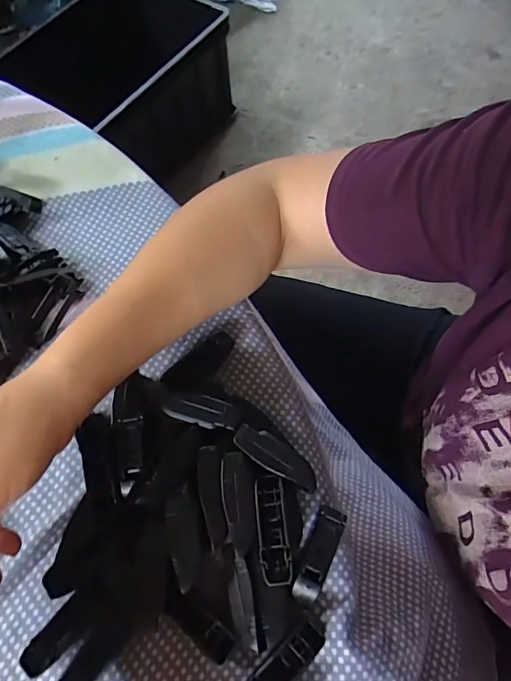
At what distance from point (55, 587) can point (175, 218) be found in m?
0.22

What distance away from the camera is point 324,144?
149.5 centimetres

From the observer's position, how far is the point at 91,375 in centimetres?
23.9

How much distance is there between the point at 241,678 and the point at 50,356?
204 millimetres

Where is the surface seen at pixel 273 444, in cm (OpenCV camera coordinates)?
(1.0, 6.2, 26.9)

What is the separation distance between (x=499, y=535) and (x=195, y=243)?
0.27 m

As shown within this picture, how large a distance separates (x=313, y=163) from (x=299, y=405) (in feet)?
0.57

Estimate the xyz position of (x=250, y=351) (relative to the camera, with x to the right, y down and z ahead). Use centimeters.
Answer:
(-0.4, 0.8, 32.8)

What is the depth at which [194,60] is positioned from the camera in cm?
127.7

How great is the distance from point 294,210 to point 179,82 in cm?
115.8

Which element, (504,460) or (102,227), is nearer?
(504,460)

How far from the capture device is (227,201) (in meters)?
0.31

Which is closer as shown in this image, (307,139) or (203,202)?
(203,202)

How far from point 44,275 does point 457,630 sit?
1.245ft

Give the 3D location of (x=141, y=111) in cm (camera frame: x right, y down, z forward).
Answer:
(-30.6, -61.4, 122.6)

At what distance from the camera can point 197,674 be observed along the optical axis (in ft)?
0.83

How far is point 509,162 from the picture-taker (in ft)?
0.74

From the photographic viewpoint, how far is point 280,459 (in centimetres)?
26.4

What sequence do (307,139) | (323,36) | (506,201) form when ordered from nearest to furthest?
(506,201) < (307,139) < (323,36)

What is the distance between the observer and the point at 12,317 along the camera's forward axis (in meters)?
0.32

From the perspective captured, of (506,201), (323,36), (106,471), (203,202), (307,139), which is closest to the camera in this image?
(506,201)

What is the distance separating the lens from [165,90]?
48.96 inches

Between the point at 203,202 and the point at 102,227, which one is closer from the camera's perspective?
the point at 203,202
